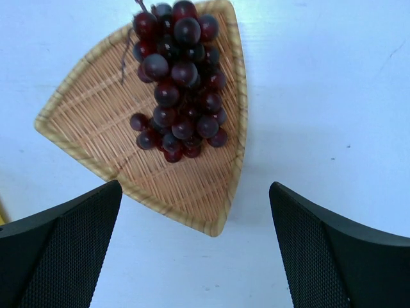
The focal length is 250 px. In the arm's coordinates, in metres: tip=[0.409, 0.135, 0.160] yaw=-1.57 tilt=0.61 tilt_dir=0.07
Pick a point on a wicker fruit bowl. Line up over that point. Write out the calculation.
Wicker fruit bowl: at (90, 121)
Going straight down, the gripper lands at: (205, 139)
Gap right in the image ≈ -0.125 m
Gap up in the image ≈ 0.018 m
Image right, in the arm's axes = (cos(yaw), sin(yaw)) = (cos(-1.57), sin(-1.57)) = (0.001, -1.000)
Image up, in the arm's axes = (-sin(yaw), cos(yaw)) = (1.000, 0.001)
Move = gap right × image right + gap up × image up = -0.125 × (0.001, -1.000) + 0.018 × (1.000, 0.001) = (0.018, 0.125) m
Goal = tip + move = (0.409, 0.135) + (0.018, 0.125) = (0.427, 0.260) m
Length of the move = √(0.018² + 0.125²) = 0.126 m
Lined up to begin with (within 0.02 m)? 0.126 ≥ 0.02, so no
